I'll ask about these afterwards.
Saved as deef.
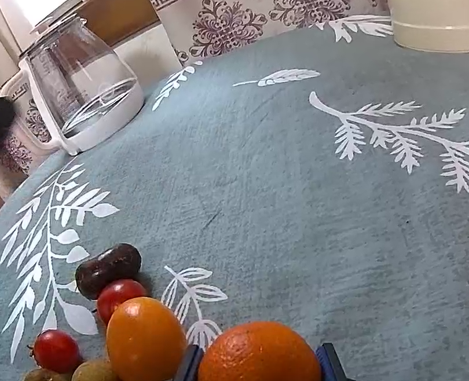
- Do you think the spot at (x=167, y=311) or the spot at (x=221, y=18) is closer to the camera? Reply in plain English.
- The spot at (x=167, y=311) is the nearer one.
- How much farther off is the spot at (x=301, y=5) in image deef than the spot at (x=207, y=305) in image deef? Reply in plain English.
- Around 37.6 cm, I think.
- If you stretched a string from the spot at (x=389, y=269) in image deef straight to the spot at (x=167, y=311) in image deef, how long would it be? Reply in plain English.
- ~9.9 cm
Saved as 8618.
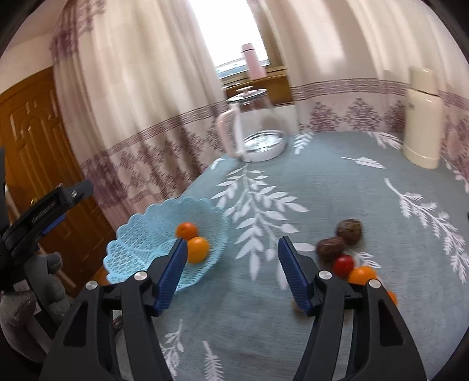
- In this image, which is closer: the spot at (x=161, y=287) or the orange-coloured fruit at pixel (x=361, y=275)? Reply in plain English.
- The spot at (x=161, y=287), it seems.
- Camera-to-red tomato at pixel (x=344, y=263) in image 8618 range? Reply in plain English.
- It's 17.4 cm away.
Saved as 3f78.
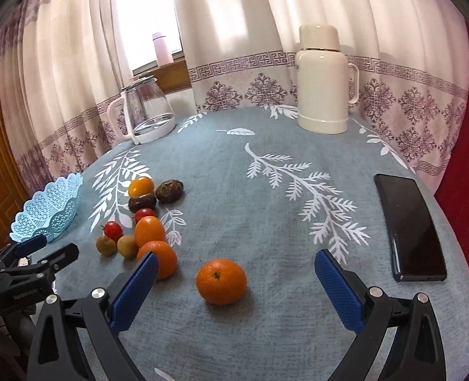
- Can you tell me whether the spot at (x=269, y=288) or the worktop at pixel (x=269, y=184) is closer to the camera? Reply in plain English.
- The spot at (x=269, y=288), by the look of it.
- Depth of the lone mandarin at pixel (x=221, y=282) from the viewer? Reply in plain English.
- Close to 13.2 cm.
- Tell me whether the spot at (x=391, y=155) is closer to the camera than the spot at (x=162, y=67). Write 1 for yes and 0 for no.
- 1
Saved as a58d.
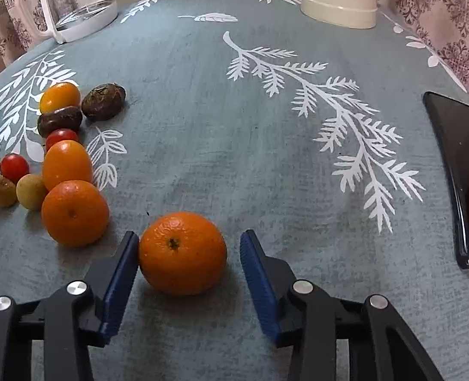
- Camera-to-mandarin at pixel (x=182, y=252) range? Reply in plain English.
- Around 10.3 cm.
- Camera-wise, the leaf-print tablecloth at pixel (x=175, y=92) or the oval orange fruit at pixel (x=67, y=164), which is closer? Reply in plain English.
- Should be the oval orange fruit.
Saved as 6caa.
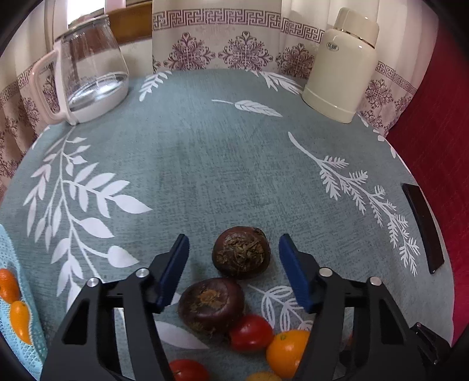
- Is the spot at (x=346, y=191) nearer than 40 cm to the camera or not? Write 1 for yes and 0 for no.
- 1
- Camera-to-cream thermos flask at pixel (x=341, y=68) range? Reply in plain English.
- Around 22.1 cm.
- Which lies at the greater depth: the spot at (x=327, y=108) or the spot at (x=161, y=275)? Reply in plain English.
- The spot at (x=327, y=108) is farther.
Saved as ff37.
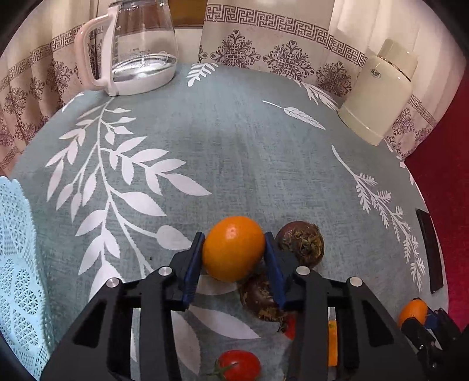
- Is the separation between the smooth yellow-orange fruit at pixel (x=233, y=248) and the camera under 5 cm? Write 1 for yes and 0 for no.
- 0
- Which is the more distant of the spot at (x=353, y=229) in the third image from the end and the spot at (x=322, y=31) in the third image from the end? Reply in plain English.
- The spot at (x=322, y=31) in the third image from the end is farther.
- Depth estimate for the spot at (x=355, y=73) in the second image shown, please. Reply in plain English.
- 38.9 cm from the camera.
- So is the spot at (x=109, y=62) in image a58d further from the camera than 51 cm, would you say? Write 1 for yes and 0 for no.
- 0
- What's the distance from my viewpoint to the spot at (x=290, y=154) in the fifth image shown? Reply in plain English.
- Its depth is about 20.6 cm.
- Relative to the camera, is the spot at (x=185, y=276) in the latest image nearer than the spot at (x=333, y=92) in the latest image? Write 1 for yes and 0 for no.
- 1
